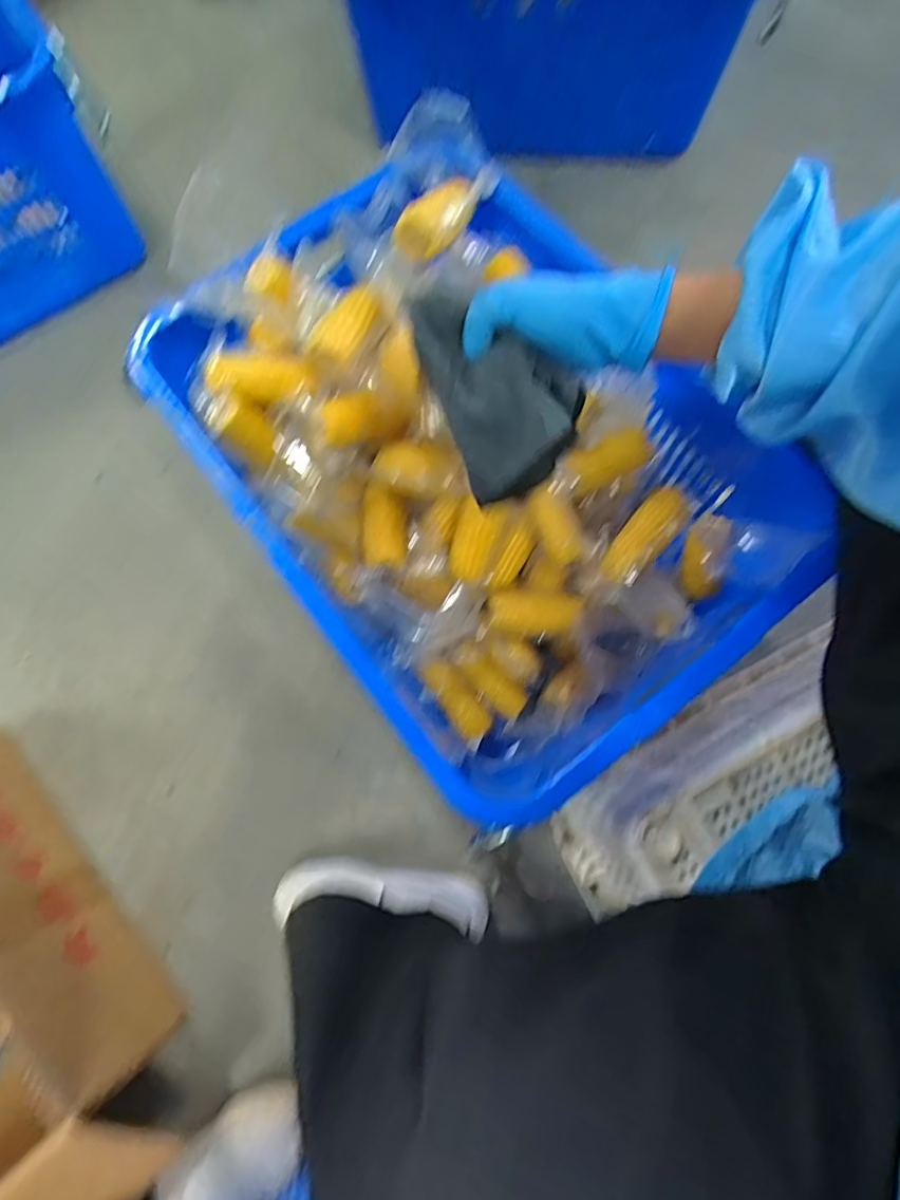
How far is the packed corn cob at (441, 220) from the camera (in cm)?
60.0
